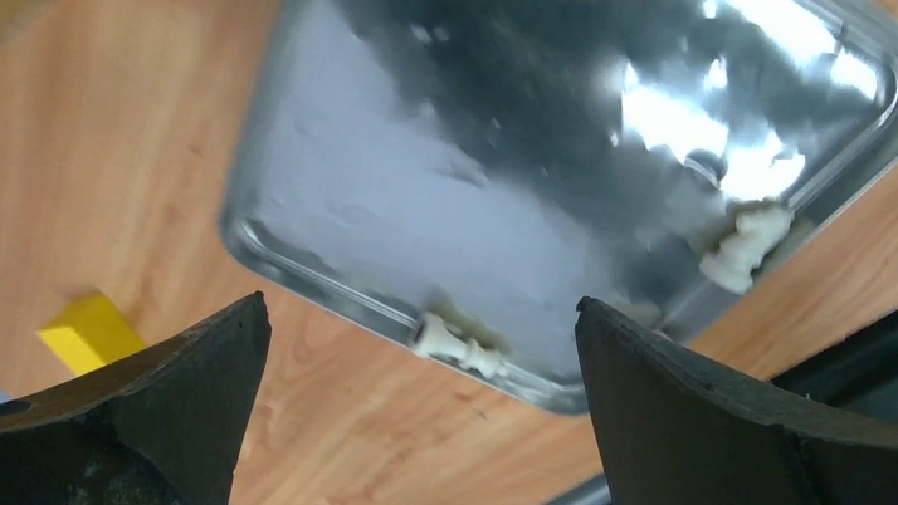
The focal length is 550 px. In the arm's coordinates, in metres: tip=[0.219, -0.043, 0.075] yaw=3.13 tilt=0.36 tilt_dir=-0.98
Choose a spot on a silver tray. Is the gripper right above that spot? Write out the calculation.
Silver tray: at (541, 97)
Going straight down, the gripper lands at: (460, 190)
Gap right in the picture ~ 0.025 m
Gap up in the picture ~ 0.038 m
Picture right, in the arm's axes = (cos(yaw), sin(yaw)) = (cos(3.13), sin(3.13)) = (-1.000, 0.012)
Picture up, in the arm's axes = (-sin(yaw), cos(yaw)) = (-0.012, -1.000)
Move = gap right * picture right + gap up * picture up = 0.025 * (-1.000, 0.012) + 0.038 * (-0.012, -1.000) = (-0.025, -0.038) m
Target = tip + move = (0.219, -0.043) + (-0.025, -0.038) = (0.194, -0.081) m
Distance to move = sqrt((-0.025)**2 + (-0.038)**2) = 0.045 m
Lined up (within 0.02 m)? 0.045 >= 0.02, so no
